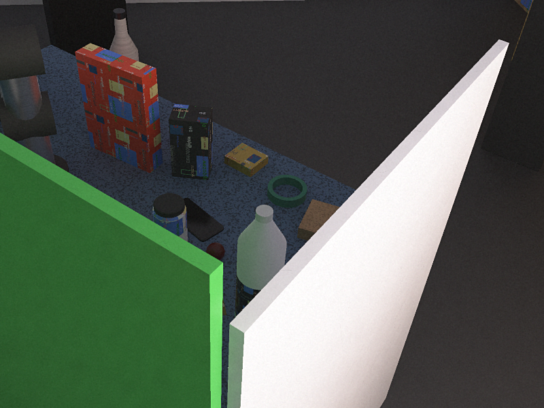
<question>Measure the ball seen at x=215, y=250 to the box seen at x=121, y=106, straight line.</question>
<answer>~0.43 meters.</answer>
<question>Find the distance between the ball seen at x=215, y=250 and the camera.</question>
<answer>~1.37 meters.</answer>
<question>what depth is the box seen at x=121, y=106 at</question>
<answer>~1.51 meters.</answer>
<question>Depth of the spot at x=183, y=175 from the viewer?</question>
<answer>~1.59 meters.</answer>
<question>How far does the camera sit from the spot at x=9, y=108?</question>
<answer>~1.36 meters.</answer>
<question>Find the distance between the spot at x=183, y=156 and the spot at x=122, y=107.</question>
<answer>~0.18 meters.</answer>
<question>In the actual world, the spot at x=163, y=105 is how far from the spot at x=183, y=175?</question>
<answer>~0.33 meters.</answer>
